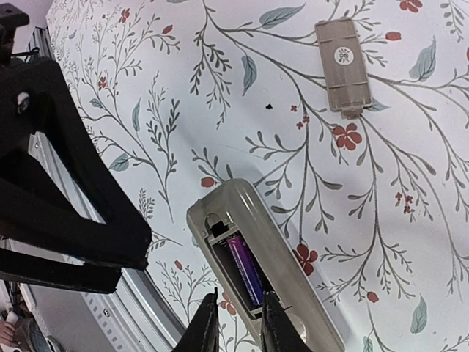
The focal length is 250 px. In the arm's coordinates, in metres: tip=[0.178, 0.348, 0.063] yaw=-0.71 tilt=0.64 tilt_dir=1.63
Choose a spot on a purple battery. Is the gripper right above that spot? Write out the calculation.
Purple battery: at (243, 257)
Spot straight below the gripper: (268, 273)
Offset right in the image ≈ -0.015 m
Offset up in the image ≈ 0.007 m
Image right, in the arm's axes = (cos(yaw), sin(yaw)) = (cos(-0.71), sin(-0.71)) = (0.758, -0.652)
Image up, in the arm's axes = (-sin(yaw), cos(yaw)) = (0.652, 0.758)
Move = offset right × image right + offset up × image up = -0.015 × (0.758, -0.652) + 0.007 × (0.652, 0.758) = (-0.007, 0.015) m
New position = tip + move = (0.178, 0.348) + (-0.007, 0.015) = (0.171, 0.363) m
Length of the move = √((-0.007)² + 0.015²) = 0.017 m
Lined up (within 0.02 m)? 0.017 < 0.02, so yes
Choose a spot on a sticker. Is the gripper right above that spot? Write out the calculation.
Sticker: at (344, 56)
Spot straight below the gripper: (268, 273)
Offset right in the image ≈ 0.043 m
Offset up in the image ≈ 0.115 m
Image right, in the arm's axes = (cos(yaw), sin(yaw)) = (cos(-0.71), sin(-0.71)) = (0.758, -0.652)
Image up, in the arm's axes = (-sin(yaw), cos(yaw)) = (0.652, 0.758)
Move = offset right × image right + offset up × image up = 0.043 × (0.758, -0.652) + 0.115 × (0.652, 0.758) = (0.108, 0.059) m
New position = tip + move = (0.178, 0.348) + (0.108, 0.059) = (0.286, 0.407) m
Length of the move = √(0.108² + 0.059²) = 0.123 m
Lined up (within 0.02 m)? 0.123 ≥ 0.02, so no
